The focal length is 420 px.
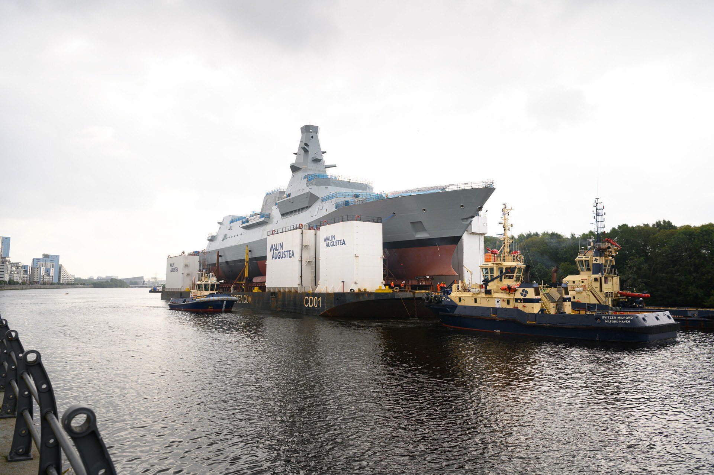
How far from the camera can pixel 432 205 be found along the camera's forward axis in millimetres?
40062

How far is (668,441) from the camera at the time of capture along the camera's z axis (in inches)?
402

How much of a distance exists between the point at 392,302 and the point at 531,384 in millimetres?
23010

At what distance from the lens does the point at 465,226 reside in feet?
130

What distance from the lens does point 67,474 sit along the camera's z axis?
781cm

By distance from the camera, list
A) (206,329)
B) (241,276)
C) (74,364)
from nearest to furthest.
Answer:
(74,364), (206,329), (241,276)

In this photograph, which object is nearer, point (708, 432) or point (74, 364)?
point (708, 432)

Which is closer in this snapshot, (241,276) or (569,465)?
(569,465)

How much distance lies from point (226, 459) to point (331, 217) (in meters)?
38.2

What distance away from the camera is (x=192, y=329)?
3166 cm

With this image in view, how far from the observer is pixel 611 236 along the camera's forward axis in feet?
209

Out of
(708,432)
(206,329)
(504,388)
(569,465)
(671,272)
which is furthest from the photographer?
(671,272)

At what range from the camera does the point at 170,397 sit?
530 inches

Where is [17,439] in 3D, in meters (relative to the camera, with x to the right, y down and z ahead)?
(-4.45, 2.65, 5.53)

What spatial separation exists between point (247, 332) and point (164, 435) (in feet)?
64.6

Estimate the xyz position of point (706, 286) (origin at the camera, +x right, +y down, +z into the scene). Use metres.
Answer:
(39.93, 5.64, 48.19)

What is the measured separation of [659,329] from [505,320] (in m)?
8.44

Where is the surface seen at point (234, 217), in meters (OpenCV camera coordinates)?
(-21.72, -3.60, 74.88)

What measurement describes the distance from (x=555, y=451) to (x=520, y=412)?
254cm

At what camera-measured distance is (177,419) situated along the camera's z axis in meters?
11.4

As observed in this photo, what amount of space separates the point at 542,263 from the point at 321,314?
54523 mm

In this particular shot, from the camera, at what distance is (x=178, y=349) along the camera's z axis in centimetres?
2270

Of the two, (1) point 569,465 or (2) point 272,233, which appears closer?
(1) point 569,465
